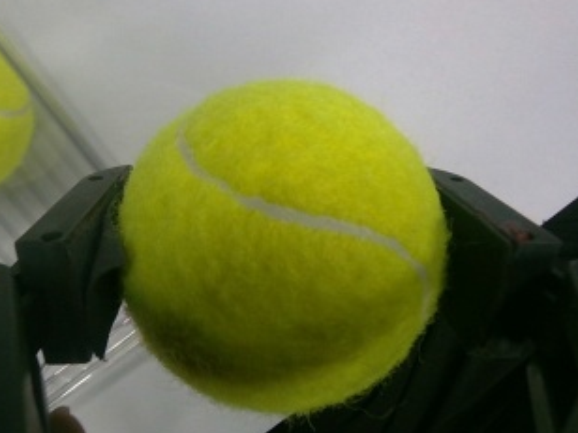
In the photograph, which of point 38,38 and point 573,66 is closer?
point 38,38

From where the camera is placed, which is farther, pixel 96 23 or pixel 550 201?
pixel 550 201

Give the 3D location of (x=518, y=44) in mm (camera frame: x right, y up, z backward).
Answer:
(133, 101, -250)

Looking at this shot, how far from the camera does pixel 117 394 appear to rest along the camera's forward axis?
0.675 feet

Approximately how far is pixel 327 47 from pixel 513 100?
4.85 inches

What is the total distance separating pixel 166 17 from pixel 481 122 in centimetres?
18.6

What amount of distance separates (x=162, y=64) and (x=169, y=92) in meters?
0.01

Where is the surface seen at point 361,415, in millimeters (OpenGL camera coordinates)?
(54, -151, -312)

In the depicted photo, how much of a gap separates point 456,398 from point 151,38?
32.6cm

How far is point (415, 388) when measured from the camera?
0.32 m

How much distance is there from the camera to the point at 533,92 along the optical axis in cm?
25.9

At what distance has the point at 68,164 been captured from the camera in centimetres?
18.0

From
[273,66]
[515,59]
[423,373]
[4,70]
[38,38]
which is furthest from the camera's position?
[423,373]

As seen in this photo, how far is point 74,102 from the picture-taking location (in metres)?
0.18

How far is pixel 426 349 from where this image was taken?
31.4 cm

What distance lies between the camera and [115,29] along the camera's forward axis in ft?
0.58

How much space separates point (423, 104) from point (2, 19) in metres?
0.21

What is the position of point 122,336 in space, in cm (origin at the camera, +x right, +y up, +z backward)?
(-8.5, -6.2, -20.2)

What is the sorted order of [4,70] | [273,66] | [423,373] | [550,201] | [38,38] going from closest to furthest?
[4,70] → [38,38] → [273,66] → [550,201] → [423,373]

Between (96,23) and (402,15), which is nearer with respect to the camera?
(96,23)

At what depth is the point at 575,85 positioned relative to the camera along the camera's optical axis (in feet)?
0.88

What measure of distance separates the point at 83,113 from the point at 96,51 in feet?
0.09

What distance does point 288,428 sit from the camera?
29.5cm
